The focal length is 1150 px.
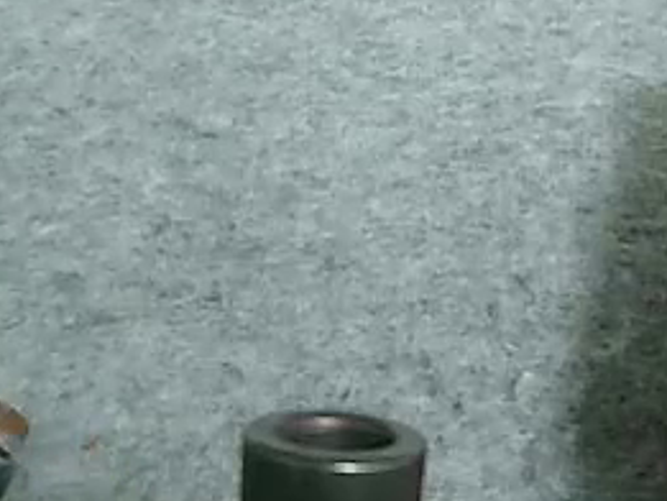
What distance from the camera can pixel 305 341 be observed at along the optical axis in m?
0.264

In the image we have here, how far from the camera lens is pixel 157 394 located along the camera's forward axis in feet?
0.839

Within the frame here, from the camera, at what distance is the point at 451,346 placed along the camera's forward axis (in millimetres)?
259

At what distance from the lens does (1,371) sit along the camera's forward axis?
10.44 inches

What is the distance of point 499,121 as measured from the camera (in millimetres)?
321

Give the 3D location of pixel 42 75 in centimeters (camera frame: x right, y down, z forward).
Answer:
(-8.7, -5.2, 35.5)

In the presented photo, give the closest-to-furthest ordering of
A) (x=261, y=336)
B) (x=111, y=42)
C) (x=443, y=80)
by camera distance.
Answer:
(x=261, y=336) < (x=443, y=80) < (x=111, y=42)

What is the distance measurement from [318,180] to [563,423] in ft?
0.332

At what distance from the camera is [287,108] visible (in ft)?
1.092

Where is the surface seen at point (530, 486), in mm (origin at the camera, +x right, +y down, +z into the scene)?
(40, 48, 229)

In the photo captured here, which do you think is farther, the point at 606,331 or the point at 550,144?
the point at 550,144

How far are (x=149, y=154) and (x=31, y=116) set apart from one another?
0.042 meters

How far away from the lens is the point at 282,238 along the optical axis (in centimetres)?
29.1

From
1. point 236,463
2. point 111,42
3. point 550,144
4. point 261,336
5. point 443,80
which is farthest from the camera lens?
point 111,42

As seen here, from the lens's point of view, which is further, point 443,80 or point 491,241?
point 443,80

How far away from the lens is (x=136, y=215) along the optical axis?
30.2cm

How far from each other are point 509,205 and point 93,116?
124mm

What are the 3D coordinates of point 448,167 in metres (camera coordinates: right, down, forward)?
(0.031, -0.022, 0.308)

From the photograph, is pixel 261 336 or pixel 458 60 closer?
pixel 261 336

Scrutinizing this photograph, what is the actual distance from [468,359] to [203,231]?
8.0cm

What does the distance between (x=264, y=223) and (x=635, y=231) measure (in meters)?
0.093

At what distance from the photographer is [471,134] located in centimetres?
31.8
